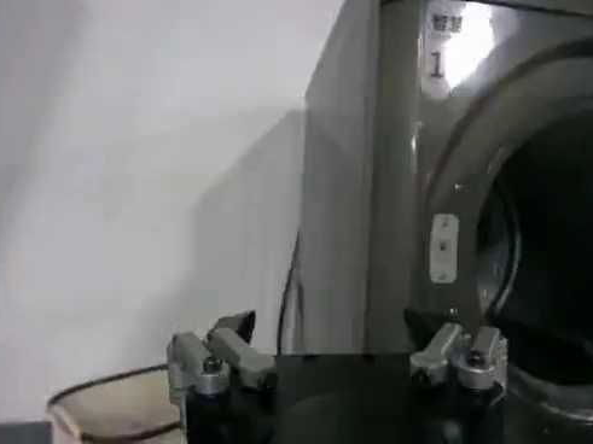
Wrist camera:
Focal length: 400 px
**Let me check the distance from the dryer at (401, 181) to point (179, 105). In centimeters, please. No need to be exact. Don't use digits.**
Eighty-eight centimetres.

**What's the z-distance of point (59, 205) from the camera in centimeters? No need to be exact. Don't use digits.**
One hundred twelve centimetres.

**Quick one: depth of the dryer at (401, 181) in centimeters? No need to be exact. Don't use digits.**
Forty-seven centimetres.

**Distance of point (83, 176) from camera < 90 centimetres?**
No.

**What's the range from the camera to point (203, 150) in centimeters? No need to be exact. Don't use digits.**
One hundred eighteen centimetres.

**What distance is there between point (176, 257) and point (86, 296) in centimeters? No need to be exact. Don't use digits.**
Twenty-six centimetres.

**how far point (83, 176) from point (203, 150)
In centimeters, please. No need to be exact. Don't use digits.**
Thirty-three centimetres.

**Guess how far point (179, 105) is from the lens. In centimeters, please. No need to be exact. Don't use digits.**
One hundred seventeen centimetres.

